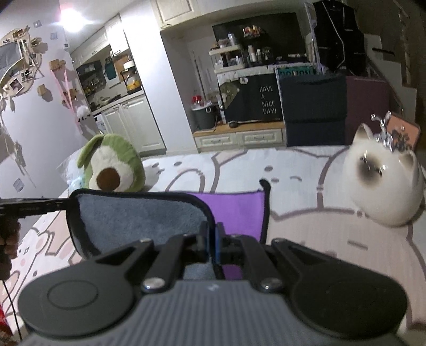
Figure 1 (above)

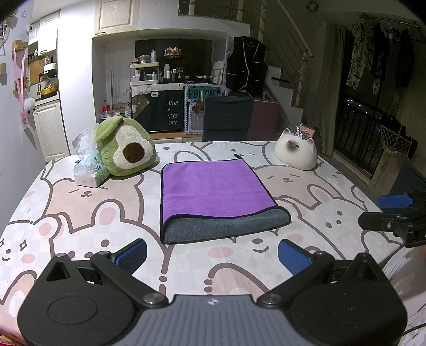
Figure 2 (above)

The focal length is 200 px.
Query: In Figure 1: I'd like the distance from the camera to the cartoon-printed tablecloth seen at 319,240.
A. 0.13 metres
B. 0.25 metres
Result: B
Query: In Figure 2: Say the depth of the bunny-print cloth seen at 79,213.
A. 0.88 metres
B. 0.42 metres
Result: B
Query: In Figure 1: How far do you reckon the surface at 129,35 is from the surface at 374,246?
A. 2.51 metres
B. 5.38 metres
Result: A
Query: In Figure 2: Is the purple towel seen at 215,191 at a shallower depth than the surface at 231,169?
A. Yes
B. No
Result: A
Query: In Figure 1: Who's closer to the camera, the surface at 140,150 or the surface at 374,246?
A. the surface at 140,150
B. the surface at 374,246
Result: B
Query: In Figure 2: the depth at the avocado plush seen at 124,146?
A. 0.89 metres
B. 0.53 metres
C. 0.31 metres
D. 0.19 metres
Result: B
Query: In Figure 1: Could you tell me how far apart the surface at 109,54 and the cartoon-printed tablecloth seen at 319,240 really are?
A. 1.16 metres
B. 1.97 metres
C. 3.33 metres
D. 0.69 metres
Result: C
